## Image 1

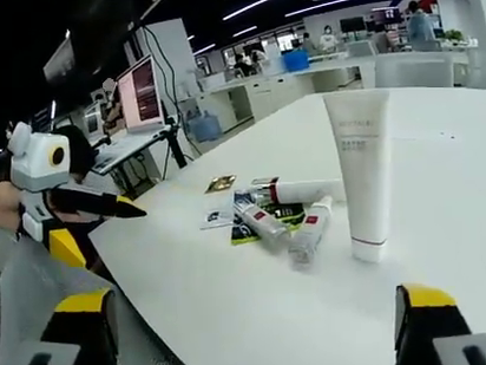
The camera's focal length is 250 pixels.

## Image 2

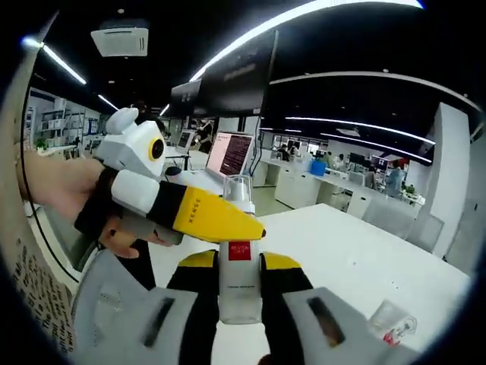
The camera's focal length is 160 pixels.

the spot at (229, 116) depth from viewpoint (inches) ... 23
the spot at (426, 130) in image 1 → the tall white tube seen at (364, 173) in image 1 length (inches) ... 17
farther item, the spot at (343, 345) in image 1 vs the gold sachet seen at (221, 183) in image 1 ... gold sachet seen at (221, 183) in image 1
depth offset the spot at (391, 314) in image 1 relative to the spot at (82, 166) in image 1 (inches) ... -18
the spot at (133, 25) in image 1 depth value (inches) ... 18
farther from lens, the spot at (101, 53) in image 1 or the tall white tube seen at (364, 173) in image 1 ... spot at (101, 53) in image 1
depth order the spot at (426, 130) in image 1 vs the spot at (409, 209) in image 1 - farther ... spot at (426, 130) in image 1
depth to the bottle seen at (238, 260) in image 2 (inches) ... 4
